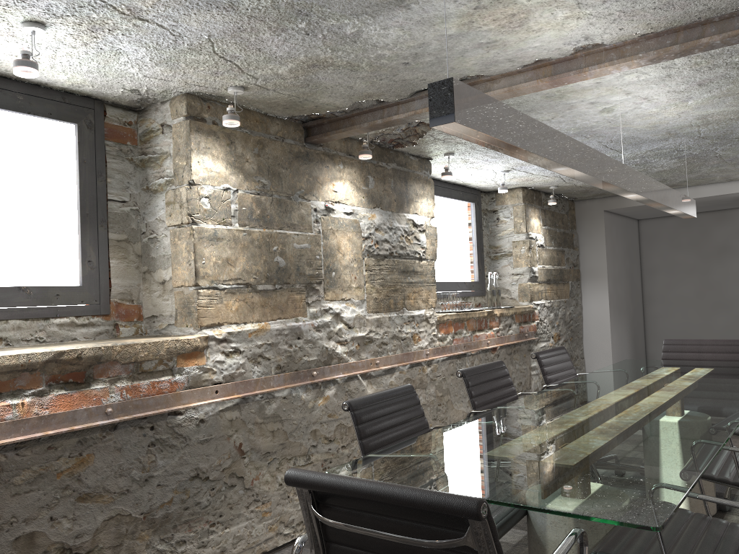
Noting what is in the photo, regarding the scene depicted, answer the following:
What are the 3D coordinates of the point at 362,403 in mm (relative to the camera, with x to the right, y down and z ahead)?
(-25, 466, 2352)

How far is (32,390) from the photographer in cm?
220

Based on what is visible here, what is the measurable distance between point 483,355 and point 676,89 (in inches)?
96.2

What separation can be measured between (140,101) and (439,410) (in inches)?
106

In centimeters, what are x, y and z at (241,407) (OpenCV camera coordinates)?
(-59, 60, 296)

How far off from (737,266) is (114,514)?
23.0ft

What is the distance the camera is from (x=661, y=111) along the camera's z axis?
349cm

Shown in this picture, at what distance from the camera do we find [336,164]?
3630 mm

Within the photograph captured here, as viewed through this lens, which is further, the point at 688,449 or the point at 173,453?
the point at 173,453

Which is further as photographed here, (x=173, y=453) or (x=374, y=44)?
(x=173, y=453)

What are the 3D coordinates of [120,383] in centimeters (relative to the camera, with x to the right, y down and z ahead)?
(-96, 41, 247)

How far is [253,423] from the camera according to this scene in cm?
301

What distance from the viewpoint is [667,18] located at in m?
2.28

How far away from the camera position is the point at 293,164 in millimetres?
3343

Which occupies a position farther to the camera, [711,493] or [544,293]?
[544,293]

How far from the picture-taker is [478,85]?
287cm

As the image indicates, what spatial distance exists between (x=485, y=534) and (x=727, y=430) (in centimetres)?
138

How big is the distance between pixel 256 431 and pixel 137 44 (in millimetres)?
1753

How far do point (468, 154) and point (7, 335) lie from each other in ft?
9.73

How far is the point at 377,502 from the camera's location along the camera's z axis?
1258mm

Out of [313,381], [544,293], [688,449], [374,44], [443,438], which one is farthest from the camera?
[544,293]

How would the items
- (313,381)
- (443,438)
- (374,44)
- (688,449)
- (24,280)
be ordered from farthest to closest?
(313,381) → (24,280) → (374,44) → (443,438) → (688,449)

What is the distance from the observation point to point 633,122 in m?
3.70
